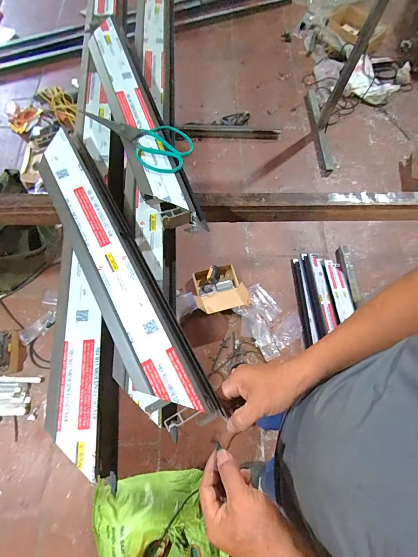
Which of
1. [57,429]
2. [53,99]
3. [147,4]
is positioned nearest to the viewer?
[57,429]

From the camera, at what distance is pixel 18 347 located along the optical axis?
1248 mm

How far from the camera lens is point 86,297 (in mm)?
475

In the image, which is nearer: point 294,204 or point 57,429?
point 57,429

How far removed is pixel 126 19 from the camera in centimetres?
70.2

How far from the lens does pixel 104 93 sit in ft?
1.982

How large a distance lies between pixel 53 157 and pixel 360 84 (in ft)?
6.984

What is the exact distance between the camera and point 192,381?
1.303 ft

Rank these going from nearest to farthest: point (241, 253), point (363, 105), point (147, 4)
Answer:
point (147, 4) < point (241, 253) < point (363, 105)

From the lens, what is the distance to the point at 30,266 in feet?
4.435

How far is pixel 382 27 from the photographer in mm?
2073

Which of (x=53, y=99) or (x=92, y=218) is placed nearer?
(x=92, y=218)

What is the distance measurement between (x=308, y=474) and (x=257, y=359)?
991mm

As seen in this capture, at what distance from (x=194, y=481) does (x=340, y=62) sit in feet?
8.131

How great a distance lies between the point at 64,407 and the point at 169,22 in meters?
0.871

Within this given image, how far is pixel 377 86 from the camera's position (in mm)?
1987

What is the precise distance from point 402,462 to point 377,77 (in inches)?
97.50

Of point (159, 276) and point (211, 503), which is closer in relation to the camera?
point (211, 503)

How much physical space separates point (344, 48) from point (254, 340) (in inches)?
79.42

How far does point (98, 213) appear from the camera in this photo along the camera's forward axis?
48.1cm

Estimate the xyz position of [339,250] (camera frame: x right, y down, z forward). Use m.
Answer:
(0.656, -0.142, 1.544)

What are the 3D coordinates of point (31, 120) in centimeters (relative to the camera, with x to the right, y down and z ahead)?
(-95.5, -85.2, 164.7)

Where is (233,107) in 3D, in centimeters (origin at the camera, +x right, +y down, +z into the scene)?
(14.6, -100.4, 179.4)
